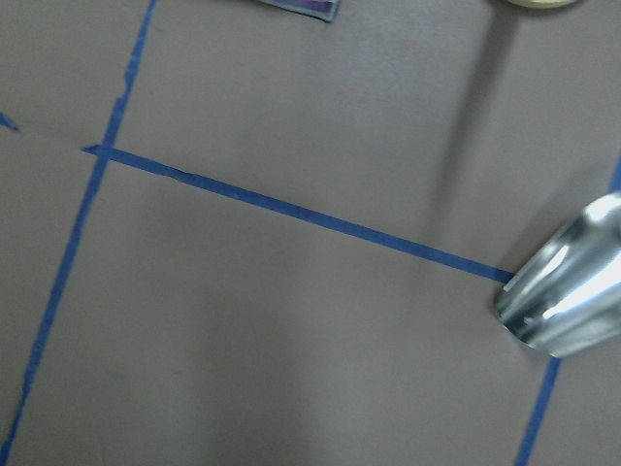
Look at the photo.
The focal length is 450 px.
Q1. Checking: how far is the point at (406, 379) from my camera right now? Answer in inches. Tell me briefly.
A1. Somewhere near 14.2 in.

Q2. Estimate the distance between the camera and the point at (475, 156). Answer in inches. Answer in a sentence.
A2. The camera is 14.1 in from the point at (475, 156).

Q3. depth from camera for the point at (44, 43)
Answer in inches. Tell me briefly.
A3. Close to 14.3 in.

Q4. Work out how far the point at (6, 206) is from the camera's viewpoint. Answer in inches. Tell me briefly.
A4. 14.4 in.

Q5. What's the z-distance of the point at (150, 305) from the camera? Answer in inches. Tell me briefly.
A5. About 14.3 in.

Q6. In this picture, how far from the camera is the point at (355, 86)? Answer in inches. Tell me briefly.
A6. Approximately 14.1 in.

